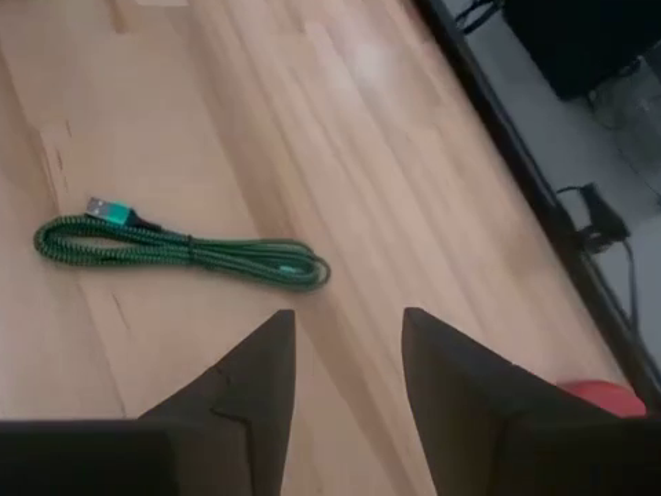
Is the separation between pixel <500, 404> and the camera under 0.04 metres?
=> No.
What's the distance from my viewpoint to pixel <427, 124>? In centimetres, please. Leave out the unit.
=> 42.0
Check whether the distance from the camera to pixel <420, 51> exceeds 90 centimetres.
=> No.
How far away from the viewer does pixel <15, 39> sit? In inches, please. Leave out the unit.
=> 10.7
